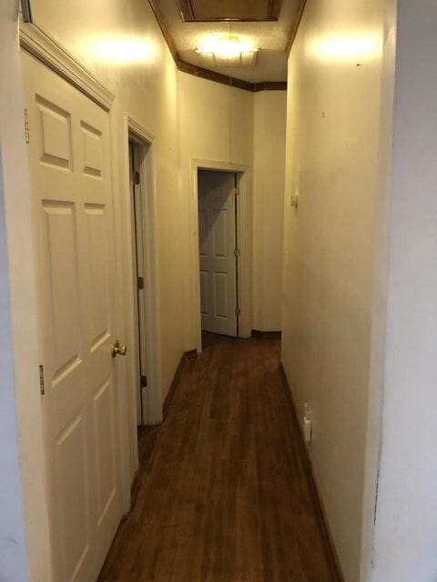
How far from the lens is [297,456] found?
9.45 ft

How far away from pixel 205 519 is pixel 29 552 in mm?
1331

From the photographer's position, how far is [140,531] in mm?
2199

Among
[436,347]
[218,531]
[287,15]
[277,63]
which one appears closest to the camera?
[436,347]

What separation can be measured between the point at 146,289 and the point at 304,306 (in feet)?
3.49

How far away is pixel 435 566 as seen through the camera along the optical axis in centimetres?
113

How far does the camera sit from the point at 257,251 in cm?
545

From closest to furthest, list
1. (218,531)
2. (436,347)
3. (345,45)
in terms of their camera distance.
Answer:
1. (436,347)
2. (345,45)
3. (218,531)

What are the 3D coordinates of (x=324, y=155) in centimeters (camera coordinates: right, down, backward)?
(52, -67, -226)

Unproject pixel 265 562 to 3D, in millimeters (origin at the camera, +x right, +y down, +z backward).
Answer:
(204, 1181, -2008)

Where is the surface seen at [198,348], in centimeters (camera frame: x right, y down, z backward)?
(-22, 63, -502)

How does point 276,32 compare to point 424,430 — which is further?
point 276,32

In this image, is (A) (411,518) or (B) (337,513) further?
(B) (337,513)

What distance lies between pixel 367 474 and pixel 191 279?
3.67 meters

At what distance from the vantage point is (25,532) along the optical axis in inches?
43.6

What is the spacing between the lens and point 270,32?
144 inches

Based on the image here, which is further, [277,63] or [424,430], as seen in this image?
[277,63]

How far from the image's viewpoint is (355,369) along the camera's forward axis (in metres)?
1.63

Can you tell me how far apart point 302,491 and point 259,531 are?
419 mm

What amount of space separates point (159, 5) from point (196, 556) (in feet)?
10.9

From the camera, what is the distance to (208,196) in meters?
5.53

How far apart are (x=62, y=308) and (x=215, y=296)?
4.21m

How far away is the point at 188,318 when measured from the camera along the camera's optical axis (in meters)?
4.73
